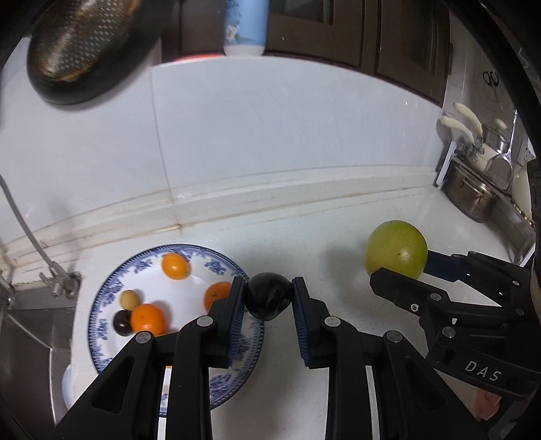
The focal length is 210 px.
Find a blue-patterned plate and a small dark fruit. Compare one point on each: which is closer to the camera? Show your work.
Blue-patterned plate: pixel (179, 300), depth ≈ 22.3 cm
Small dark fruit: pixel (267, 293), depth ≈ 10.5 cm
Comparison: 10.5 < 22.3
Closer: small dark fruit
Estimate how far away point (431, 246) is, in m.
0.309
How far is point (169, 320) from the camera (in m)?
0.203
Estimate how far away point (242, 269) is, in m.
0.268
